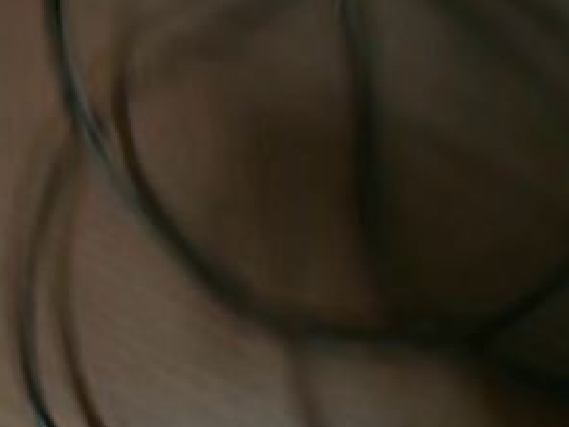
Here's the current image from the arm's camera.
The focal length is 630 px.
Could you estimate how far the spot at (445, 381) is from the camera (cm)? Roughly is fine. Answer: Roughly 19 cm.
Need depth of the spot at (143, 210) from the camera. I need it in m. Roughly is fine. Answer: Roughly 0.21 m.
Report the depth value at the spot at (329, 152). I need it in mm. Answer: Roughly 205 mm.
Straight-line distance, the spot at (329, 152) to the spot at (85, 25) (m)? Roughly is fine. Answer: Roughly 0.10 m.
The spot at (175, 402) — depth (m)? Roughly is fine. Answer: Roughly 0.19 m.
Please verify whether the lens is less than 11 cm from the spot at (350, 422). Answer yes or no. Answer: No.
